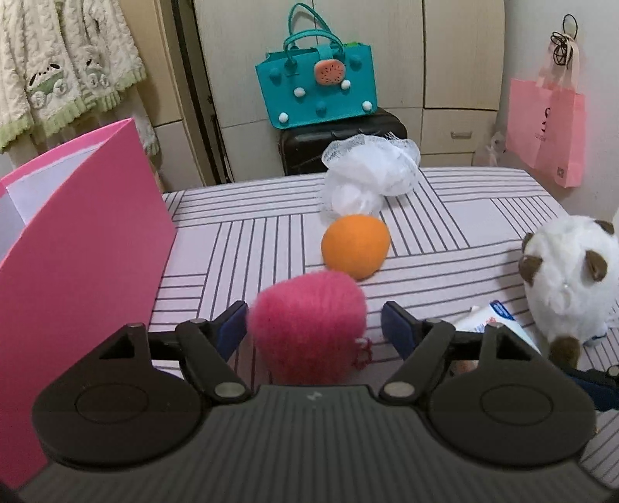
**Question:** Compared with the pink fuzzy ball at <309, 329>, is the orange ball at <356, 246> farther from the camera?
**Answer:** yes

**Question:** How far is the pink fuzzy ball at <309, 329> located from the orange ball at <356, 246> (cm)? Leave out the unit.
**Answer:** 6.3

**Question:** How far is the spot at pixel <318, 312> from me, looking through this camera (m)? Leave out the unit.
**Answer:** 0.126

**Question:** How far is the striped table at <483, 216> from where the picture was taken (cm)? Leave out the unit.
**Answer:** 22.3

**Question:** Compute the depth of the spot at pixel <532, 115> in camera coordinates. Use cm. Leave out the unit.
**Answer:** 61.1

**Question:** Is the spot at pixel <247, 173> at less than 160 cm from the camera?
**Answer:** yes

